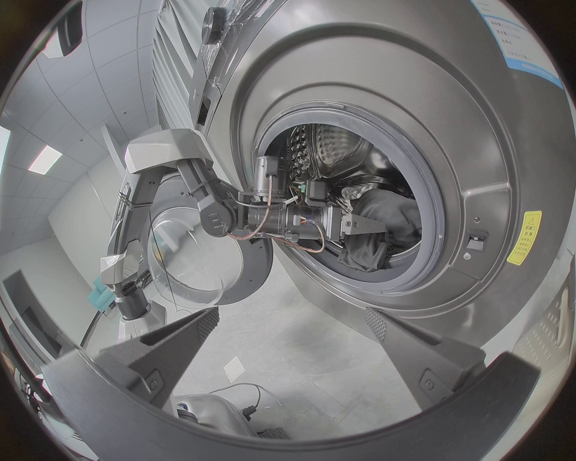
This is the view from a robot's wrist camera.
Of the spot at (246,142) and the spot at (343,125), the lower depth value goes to the spot at (343,125).
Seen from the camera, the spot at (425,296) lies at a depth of 16.4 cm.
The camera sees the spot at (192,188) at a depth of 20.5 cm.
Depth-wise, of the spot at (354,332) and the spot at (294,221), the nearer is the spot at (294,221).
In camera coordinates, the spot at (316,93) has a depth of 11.9 cm.
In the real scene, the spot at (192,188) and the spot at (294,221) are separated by 15.8 cm, point to point.
